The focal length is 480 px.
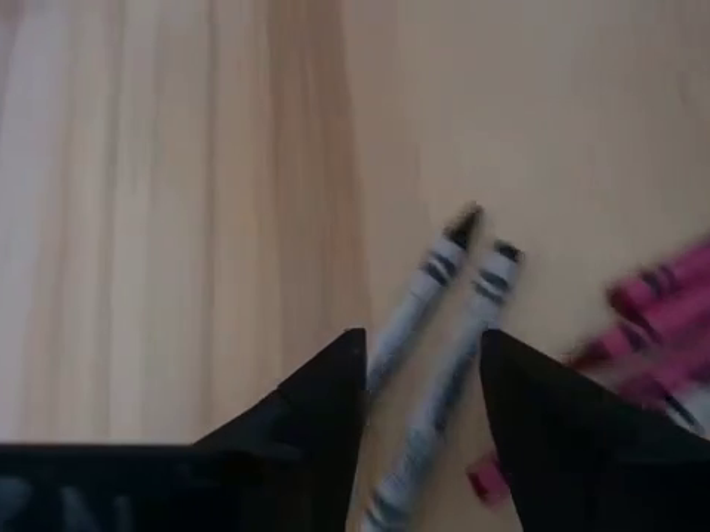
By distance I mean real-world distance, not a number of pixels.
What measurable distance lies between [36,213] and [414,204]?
0.457ft

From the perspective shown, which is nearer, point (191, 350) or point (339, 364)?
point (339, 364)

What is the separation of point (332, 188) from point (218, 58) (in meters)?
0.072

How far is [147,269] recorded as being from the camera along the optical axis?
0.159m

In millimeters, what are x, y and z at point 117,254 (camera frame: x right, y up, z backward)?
(-79, 4, -164)

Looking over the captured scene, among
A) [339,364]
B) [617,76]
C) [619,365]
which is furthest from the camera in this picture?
[617,76]

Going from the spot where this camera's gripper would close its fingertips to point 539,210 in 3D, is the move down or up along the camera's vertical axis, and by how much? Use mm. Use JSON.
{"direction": "up", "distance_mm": 35}

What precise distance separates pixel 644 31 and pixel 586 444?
126 mm

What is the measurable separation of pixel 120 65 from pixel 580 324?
18.7 cm

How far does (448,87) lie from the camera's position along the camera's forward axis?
0.475 feet

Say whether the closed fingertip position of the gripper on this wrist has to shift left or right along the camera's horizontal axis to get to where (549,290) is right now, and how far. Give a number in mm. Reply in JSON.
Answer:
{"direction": "right", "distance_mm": 33}

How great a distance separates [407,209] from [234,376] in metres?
0.069

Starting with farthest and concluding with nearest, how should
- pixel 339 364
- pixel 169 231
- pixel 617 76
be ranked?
1. pixel 169 231
2. pixel 617 76
3. pixel 339 364

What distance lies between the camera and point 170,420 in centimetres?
14.2

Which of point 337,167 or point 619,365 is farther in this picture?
point 337,167

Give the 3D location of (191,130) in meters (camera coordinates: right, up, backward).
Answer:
(-0.056, 0.047, -0.169)

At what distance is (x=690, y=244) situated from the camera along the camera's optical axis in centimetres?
11.3

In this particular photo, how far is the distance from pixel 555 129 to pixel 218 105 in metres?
0.112

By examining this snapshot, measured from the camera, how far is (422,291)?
0.129 m

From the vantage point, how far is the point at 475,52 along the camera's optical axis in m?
0.145

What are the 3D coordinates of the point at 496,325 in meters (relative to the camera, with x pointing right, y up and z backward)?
(0.036, -0.015, -0.120)

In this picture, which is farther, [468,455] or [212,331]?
[212,331]

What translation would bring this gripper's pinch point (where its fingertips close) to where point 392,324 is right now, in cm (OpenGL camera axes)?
(-0.7, 0.4, -1.9)

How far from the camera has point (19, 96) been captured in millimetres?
200

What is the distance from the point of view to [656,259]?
0.114 metres

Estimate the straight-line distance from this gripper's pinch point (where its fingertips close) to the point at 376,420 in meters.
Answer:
0.028

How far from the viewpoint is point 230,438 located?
6.0cm
